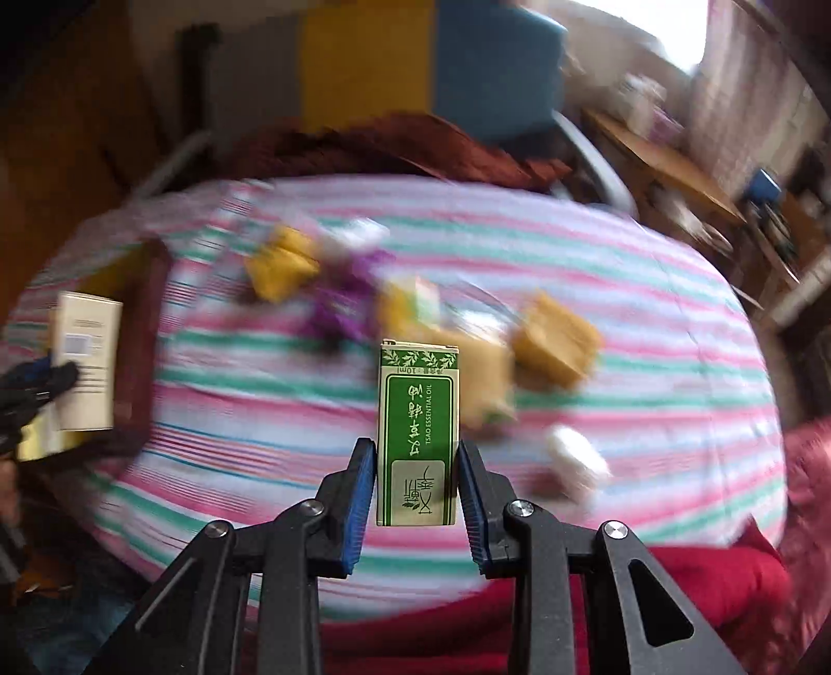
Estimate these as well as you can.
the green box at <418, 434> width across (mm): 29
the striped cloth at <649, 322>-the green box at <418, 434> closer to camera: green box
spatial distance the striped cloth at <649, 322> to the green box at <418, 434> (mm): 363
